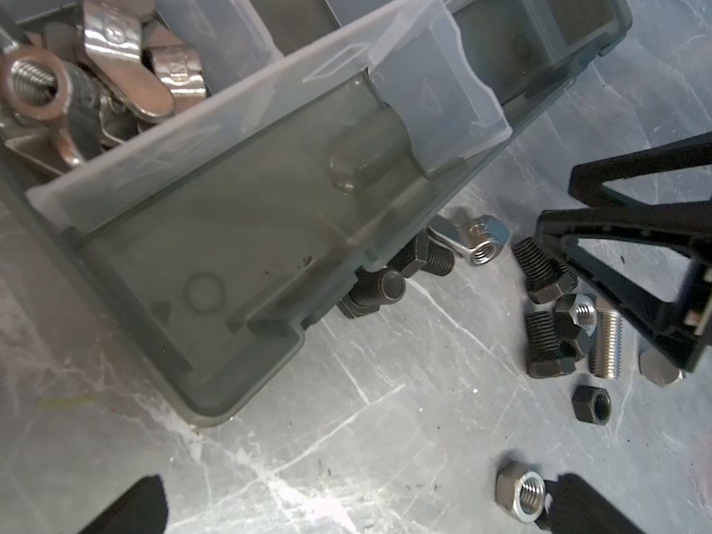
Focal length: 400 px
Input: From the camera's point of view, is point x=352, y=375 or point x=42, y=510 farther away?
Output: Point x=352, y=375
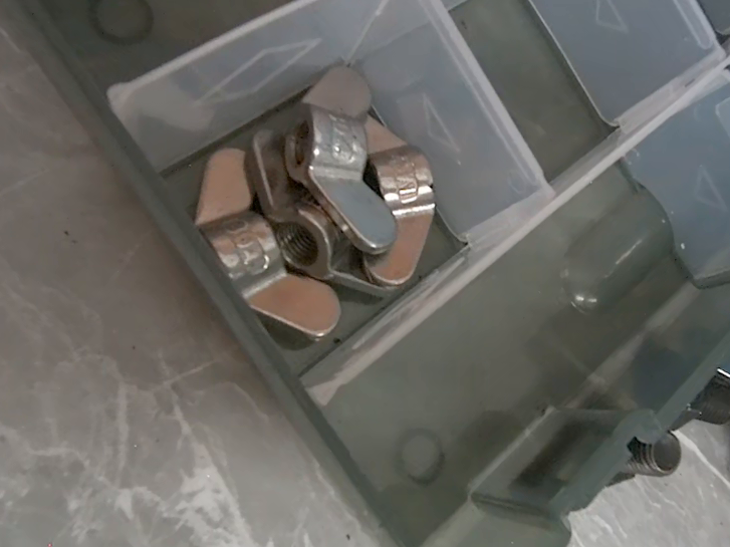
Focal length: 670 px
Input: From the camera's point of view, is point x=206, y=88 or point x=208, y=172 farther away?
Output: Point x=208, y=172
